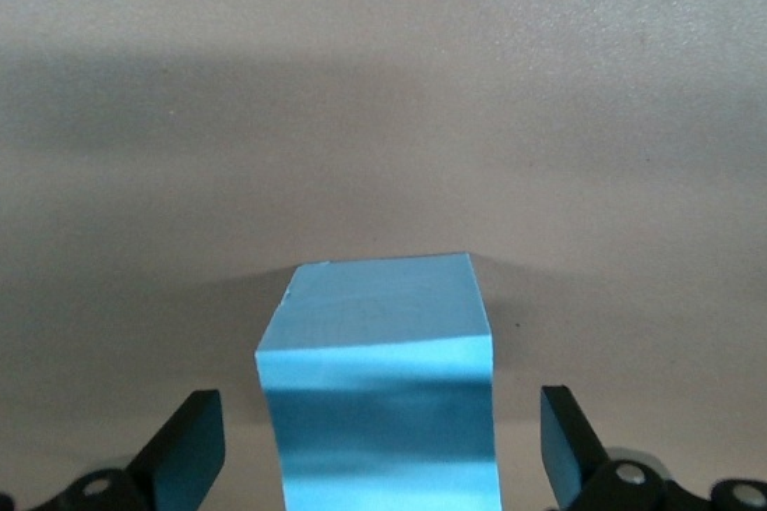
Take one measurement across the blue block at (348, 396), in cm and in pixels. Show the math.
Actual size ≈ 5.6 cm
Edge pixels: (267, 402), (493, 387)
Size in pixels = √((493 − 267)² + (402 − 387)²) = 226 px
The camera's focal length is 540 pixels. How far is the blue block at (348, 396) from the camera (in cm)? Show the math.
Distance = focal length × actual size ÷ size in pixels = 540 × 5.6 ÷ 226 = 13.4 cm
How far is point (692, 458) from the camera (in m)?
0.217
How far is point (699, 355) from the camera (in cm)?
20.4
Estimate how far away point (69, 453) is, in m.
0.209
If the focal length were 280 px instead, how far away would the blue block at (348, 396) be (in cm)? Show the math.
Distance = focal length × actual size ÷ size in pixels = 280 × 5.6 ÷ 226 = 6.9 cm
